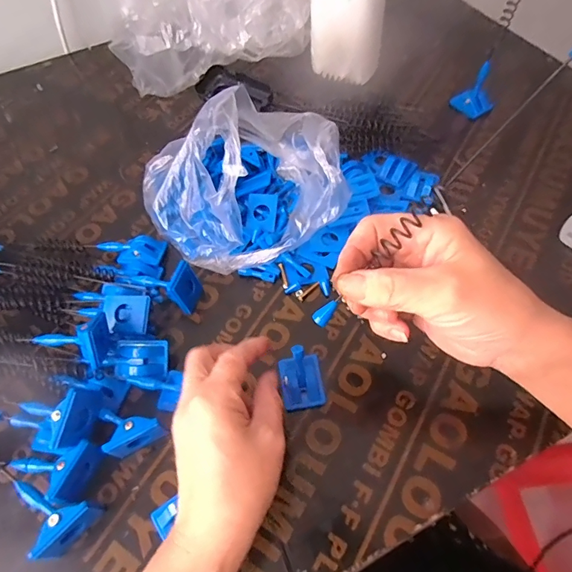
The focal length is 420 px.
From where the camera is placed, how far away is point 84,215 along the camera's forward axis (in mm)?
478

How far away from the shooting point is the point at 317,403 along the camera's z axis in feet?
1.12

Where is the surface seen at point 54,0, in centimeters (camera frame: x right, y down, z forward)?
(-35.2, -43.4, 63.4)

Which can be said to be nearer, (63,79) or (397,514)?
(397,514)

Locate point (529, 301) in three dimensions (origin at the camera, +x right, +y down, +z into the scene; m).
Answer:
(0.131, 0.008, 0.224)

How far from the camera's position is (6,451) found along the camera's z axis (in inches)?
13.57

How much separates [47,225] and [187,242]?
0.18 m

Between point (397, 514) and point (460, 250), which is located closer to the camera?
point (460, 250)

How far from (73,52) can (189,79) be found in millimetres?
243

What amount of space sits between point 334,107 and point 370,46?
0.10 metres

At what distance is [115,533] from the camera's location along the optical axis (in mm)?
303

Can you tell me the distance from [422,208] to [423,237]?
229mm

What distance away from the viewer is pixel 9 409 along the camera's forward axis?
1.132ft

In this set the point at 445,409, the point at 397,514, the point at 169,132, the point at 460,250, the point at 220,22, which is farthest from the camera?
the point at 169,132

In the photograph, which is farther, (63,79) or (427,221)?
(63,79)

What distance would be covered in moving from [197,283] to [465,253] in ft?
0.82

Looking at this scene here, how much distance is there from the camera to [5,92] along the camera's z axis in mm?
627

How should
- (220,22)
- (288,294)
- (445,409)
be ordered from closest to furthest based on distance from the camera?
(445,409), (288,294), (220,22)

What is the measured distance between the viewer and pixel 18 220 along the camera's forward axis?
481mm

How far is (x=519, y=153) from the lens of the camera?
0.48 metres

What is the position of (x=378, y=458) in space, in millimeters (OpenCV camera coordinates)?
(72, 133, 321)

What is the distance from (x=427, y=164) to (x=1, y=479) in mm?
511

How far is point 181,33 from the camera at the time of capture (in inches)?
18.22
